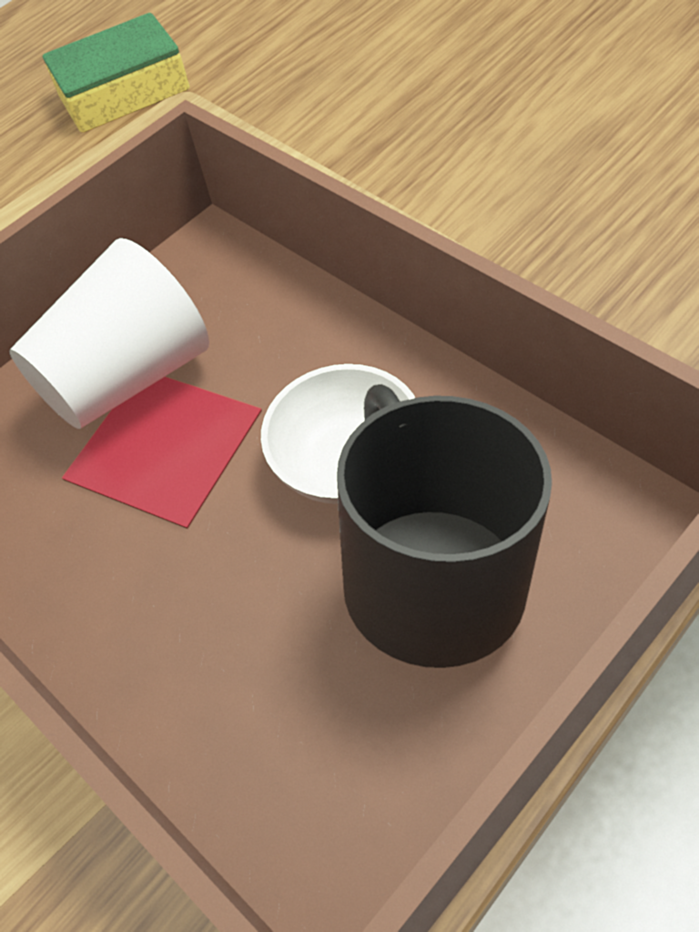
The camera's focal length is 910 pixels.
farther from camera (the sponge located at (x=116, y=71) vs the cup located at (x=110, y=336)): The sponge.
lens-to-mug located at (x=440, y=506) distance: 17.4 inches.
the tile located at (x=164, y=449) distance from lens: 19.9 inches.
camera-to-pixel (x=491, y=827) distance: 13.4 inches.
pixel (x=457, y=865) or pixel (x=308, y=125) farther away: Pixel (x=308, y=125).
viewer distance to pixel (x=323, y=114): 26.1 inches.
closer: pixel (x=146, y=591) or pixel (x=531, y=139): Pixel (x=146, y=591).
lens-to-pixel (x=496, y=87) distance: 25.8 inches.
